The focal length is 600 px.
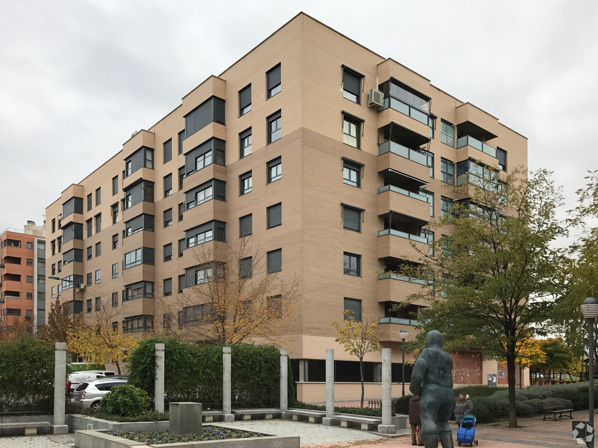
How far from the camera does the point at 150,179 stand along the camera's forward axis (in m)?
51.1

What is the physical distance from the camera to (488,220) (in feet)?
84.4

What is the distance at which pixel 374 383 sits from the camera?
120 ft

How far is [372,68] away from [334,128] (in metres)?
6.23

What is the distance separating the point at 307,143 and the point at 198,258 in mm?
11822

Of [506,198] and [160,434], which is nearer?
[160,434]

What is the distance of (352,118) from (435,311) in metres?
18.4

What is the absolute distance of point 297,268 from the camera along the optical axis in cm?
3425

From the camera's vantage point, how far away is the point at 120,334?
46.5 metres

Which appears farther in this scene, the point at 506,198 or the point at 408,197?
the point at 408,197

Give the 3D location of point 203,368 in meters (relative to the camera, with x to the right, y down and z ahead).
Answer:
(-3.75, 5.67, 23.39)

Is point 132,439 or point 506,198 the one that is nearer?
point 132,439

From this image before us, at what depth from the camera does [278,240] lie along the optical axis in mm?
36062

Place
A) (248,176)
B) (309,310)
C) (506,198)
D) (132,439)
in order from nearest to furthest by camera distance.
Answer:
1. (132,439)
2. (506,198)
3. (309,310)
4. (248,176)

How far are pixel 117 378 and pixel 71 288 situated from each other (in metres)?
36.8

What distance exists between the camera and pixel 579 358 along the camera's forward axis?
947 inches

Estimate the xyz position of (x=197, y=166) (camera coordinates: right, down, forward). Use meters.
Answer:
(-7.44, -4.20, 43.75)

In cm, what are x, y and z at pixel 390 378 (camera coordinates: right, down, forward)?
(303, 512, 1977)

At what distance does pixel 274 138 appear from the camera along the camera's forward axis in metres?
37.8

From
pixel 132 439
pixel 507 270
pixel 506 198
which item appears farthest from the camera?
pixel 506 198

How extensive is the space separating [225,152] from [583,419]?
27.6 meters

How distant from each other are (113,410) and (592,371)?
14462 mm

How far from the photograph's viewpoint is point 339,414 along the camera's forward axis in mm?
22625
